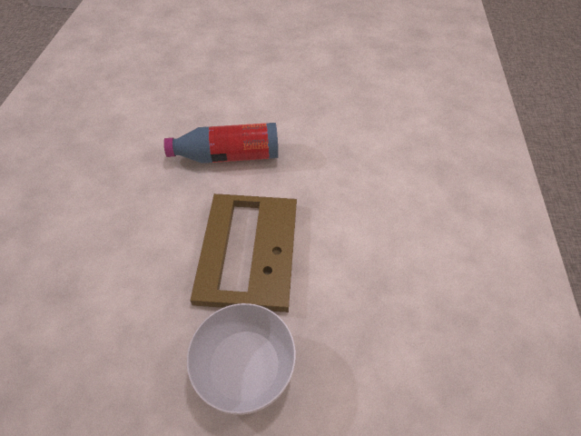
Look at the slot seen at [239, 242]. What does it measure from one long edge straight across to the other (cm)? 4.0
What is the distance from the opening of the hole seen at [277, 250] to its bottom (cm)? 0.7
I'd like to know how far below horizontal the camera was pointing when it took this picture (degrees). 55
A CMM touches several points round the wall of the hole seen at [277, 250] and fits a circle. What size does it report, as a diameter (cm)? 1.3
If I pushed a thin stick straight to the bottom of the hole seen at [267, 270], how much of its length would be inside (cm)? 1.2
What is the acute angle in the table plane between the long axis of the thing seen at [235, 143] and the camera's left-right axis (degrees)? 6
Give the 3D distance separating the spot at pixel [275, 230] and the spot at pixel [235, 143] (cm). 15.6
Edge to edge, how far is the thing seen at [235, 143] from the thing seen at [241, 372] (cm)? 25.8
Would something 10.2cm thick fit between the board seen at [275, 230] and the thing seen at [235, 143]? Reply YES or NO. NO.
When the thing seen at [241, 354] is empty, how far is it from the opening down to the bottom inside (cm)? 4.1
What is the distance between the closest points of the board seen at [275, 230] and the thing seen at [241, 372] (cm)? 2.0
